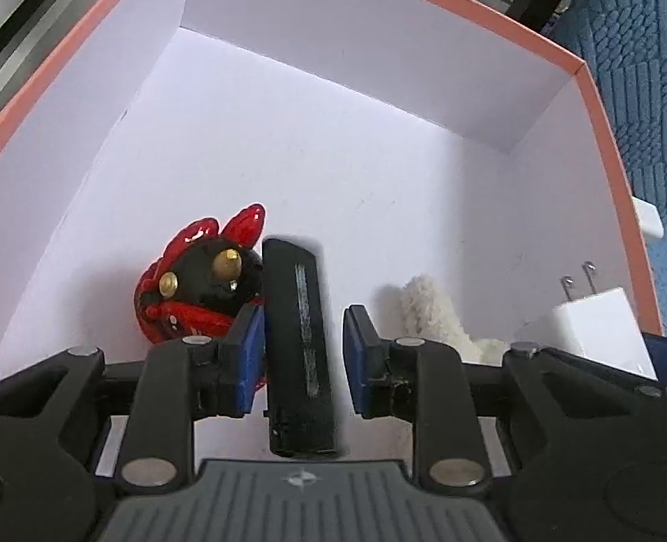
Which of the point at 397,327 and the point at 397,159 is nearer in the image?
the point at 397,327

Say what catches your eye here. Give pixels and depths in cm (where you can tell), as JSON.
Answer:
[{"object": "red-and-black figurine", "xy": [194, 288], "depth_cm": 21.4}, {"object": "black lighter", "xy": [300, 315]}]

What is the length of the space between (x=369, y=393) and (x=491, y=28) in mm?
338

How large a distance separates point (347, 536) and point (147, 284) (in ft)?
0.636

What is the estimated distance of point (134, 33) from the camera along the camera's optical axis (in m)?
0.286

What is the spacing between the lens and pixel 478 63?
38.1cm

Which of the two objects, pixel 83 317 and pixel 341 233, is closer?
pixel 83 317

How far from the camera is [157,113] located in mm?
337

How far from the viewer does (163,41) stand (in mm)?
355

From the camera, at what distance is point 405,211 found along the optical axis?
38.1 cm

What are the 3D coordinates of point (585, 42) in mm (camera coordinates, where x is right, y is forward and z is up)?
(209, 367, 178)

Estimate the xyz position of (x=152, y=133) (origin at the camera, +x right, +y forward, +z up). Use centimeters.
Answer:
(-12.0, 32.8, 8.9)

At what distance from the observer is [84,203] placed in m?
0.285

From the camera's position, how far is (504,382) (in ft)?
0.320

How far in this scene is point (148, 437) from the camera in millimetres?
71

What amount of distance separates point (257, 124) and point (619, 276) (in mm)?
265

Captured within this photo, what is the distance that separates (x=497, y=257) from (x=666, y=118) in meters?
0.240

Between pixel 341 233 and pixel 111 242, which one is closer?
pixel 111 242
